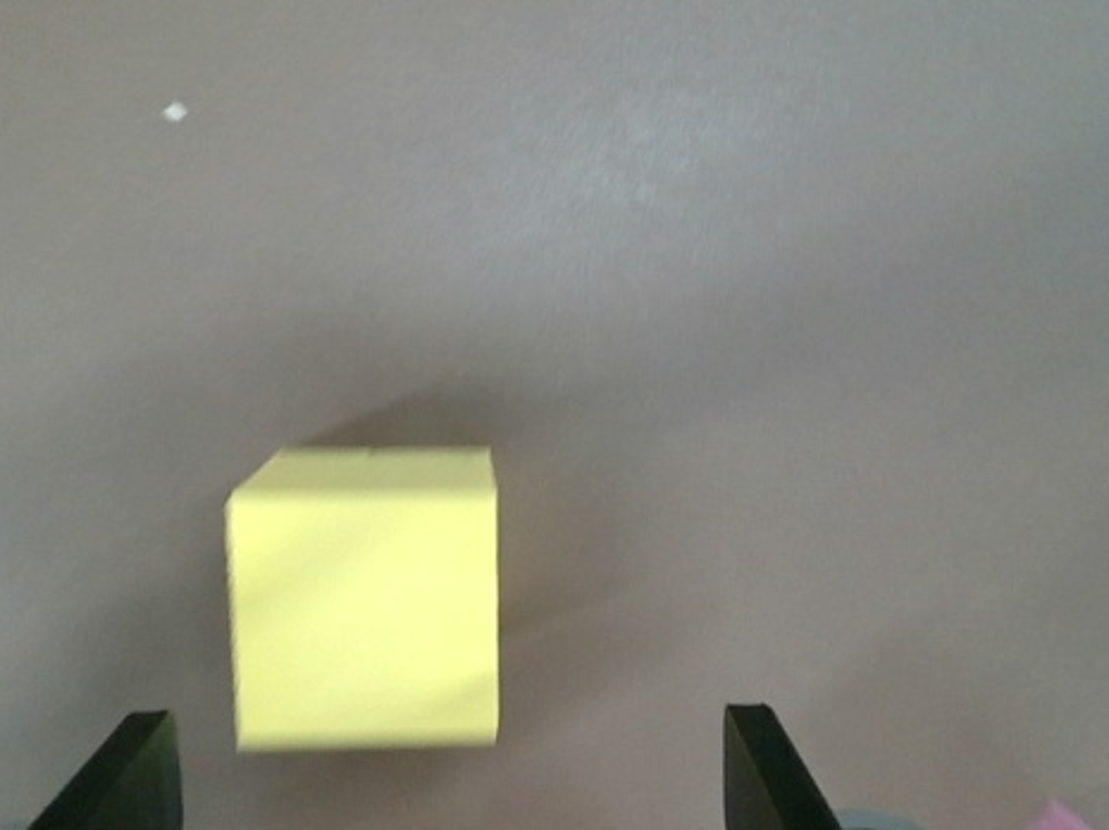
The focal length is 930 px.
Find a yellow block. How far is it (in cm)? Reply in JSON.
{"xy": [361, 549], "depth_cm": 22.4}
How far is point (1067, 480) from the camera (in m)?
0.28
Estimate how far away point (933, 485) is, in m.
0.28
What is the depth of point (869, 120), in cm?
26.9
